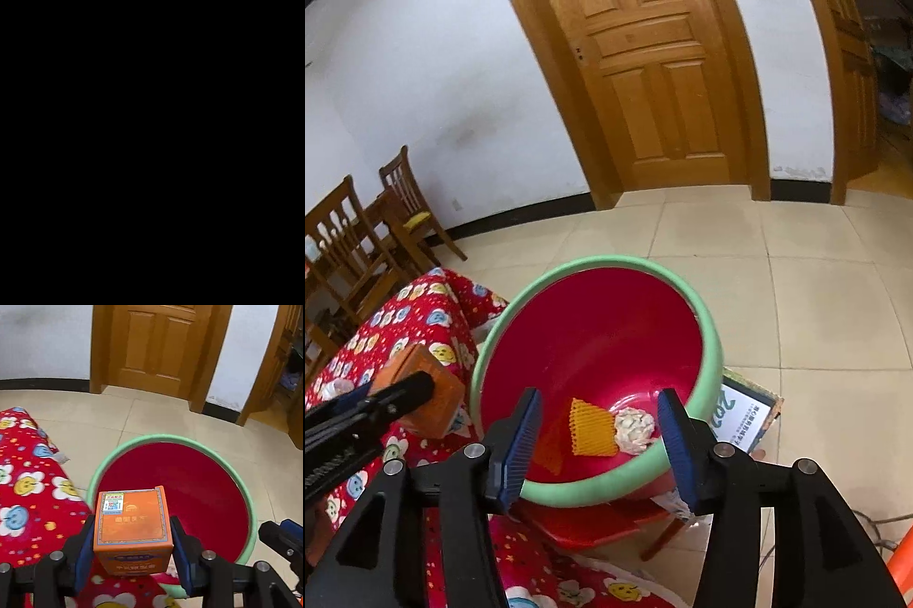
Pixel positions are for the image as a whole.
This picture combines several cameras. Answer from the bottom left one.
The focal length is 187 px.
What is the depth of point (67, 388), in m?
1.496
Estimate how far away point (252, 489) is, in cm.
98.5
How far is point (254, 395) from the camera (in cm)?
124.0
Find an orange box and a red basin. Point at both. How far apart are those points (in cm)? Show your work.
Orange box: pixel (133, 524), depth ≈ 10.1 cm
Red basin: pixel (198, 490), depth ≈ 35.2 cm
Difference in the image plane ≈ 12.5 cm
Depth difference = 35.2 - 10.1 = 25.1 cm
Total distance = sqrt(difference in the image plane^2 + depth difference^2) = sqrt(12.5^2 + 25.1^2) = 28.0 cm
